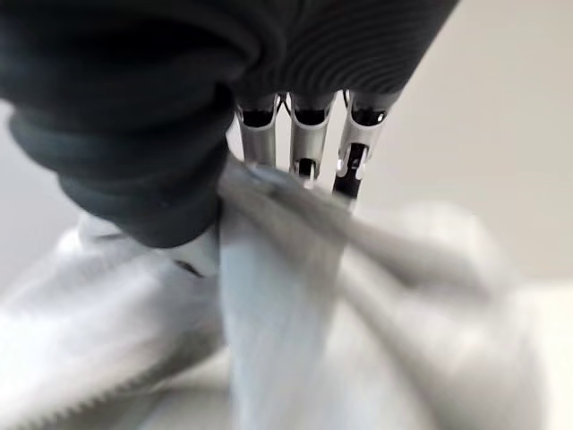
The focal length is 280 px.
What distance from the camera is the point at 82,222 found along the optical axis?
0.13 metres

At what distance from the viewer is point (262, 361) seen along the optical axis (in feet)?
0.42

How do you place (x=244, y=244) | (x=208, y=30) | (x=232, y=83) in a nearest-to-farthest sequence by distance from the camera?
(x=208, y=30), (x=232, y=83), (x=244, y=244)

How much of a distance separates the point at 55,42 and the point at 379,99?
8.7 cm

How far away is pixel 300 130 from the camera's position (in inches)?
4.96

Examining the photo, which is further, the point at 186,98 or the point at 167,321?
the point at 167,321

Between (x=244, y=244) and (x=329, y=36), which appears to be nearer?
(x=329, y=36)

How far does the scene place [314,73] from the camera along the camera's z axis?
0.07 meters

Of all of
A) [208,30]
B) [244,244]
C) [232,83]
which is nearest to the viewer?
[208,30]

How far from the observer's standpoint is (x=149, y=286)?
0.427 ft

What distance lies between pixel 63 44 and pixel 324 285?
0.12 meters

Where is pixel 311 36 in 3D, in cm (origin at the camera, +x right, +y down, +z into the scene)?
(0.8, -4.2, 6.2)

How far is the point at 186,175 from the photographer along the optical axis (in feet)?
0.23

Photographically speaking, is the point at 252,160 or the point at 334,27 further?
the point at 252,160

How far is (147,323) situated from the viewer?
0.14 m

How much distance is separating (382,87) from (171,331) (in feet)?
0.43

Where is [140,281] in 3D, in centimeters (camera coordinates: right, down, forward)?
(-6.1, 2.4, 13.0)

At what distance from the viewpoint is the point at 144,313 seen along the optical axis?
0.440 ft

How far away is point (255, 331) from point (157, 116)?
95mm

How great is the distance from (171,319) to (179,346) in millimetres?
15

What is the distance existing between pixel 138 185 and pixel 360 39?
61mm

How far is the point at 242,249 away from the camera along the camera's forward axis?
0.11 metres

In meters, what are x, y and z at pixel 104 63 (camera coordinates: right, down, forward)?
(-0.026, -0.026, 0.044)
